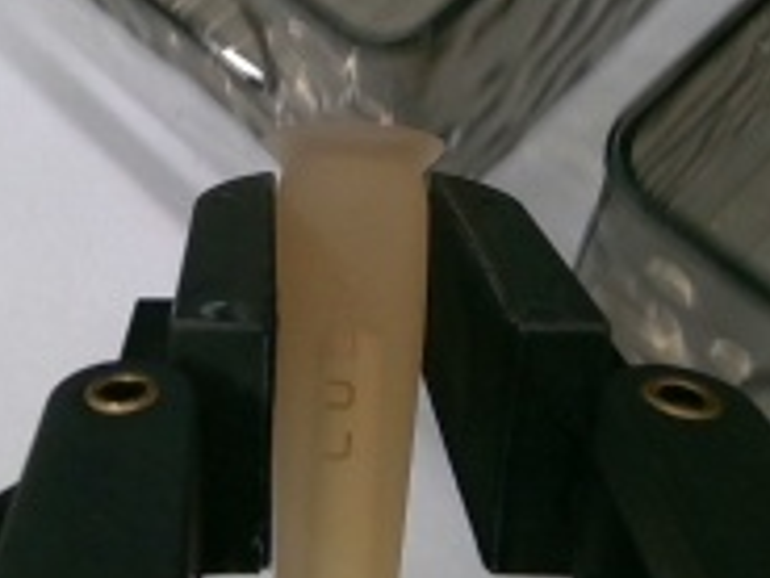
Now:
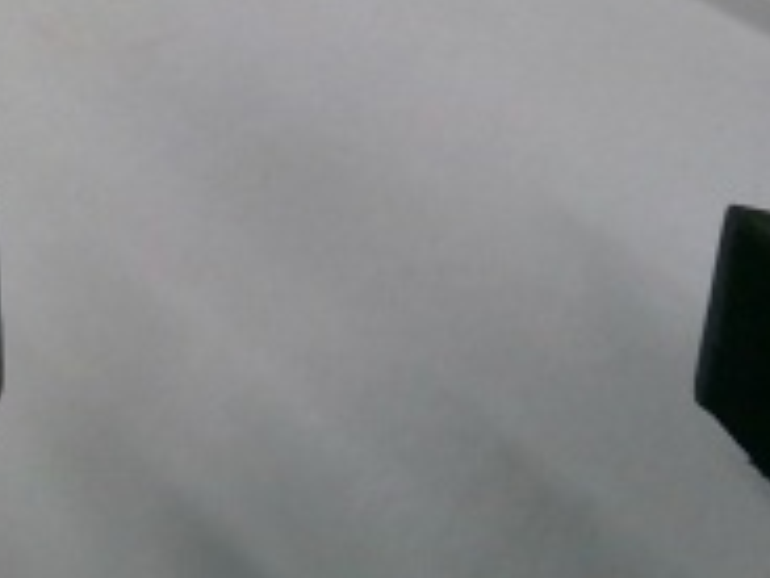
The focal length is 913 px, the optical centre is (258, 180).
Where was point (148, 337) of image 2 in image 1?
out of view
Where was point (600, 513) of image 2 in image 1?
out of view
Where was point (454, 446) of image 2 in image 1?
out of view
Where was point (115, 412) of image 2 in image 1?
out of view
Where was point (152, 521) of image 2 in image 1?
out of view
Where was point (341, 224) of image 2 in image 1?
out of view
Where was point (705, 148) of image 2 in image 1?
out of view
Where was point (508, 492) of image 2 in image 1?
out of view
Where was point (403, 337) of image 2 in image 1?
out of view
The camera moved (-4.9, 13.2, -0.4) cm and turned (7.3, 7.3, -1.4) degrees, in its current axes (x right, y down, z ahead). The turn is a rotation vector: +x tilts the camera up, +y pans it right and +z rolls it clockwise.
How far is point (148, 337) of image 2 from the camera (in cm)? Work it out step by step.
Same point in image 1: out of view, so can't triangulate
Depth ≈ 13.4 cm
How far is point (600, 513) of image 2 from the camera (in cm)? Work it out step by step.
Same point in image 1: out of view, so can't triangulate
Depth ≈ 11.6 cm
